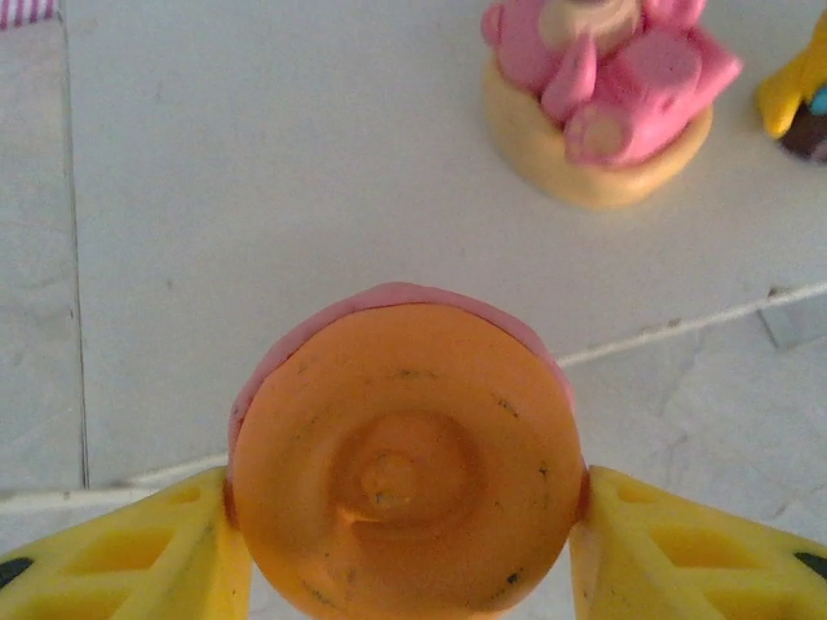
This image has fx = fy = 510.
<question>Point the gripper at the orange disc at (408, 472): going by the camera picture, up or down? Tell me briefly.</question>
<answer>Up, toward the orange disc at (408, 472).</answer>
